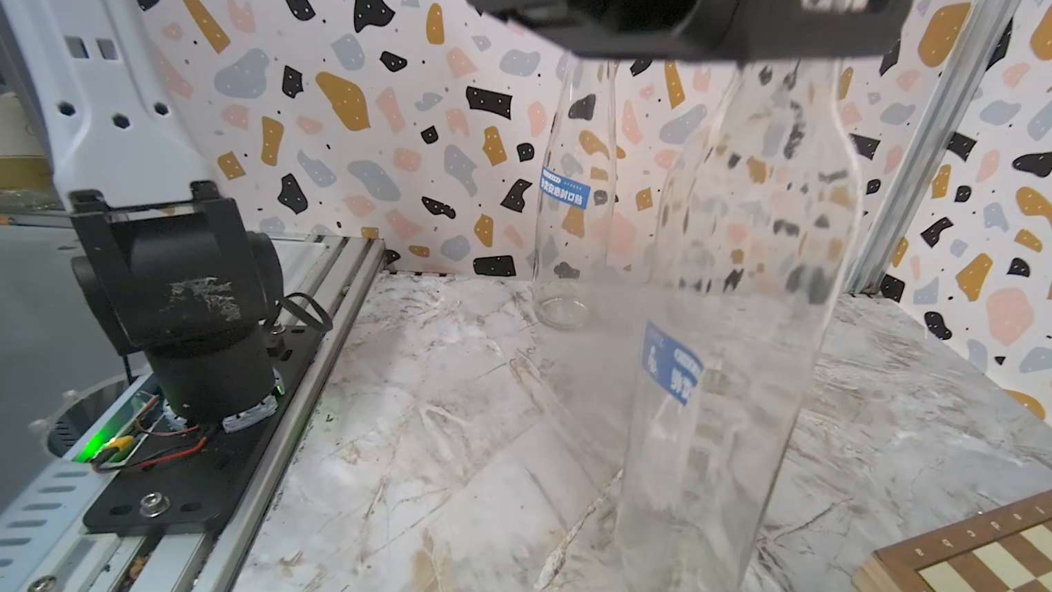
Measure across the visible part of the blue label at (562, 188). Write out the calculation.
True span ≈ 4.9 cm
Opposite edges: (540, 179), (588, 199)
Span in pixels = √((588 − 540)² + (199 − 179)²) = 52 px
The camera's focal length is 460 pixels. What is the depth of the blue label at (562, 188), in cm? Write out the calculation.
Depth = focal length × true span / span in pixels = 460 × 4.9 / 52 = 43.3 cm
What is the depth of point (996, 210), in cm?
56.5
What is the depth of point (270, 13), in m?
0.47
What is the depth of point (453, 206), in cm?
60.2
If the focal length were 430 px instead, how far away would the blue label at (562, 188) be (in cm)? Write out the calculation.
Depth = focal length × true span / span in pixels = 430 × 4.9 / 52 = 40.5 cm
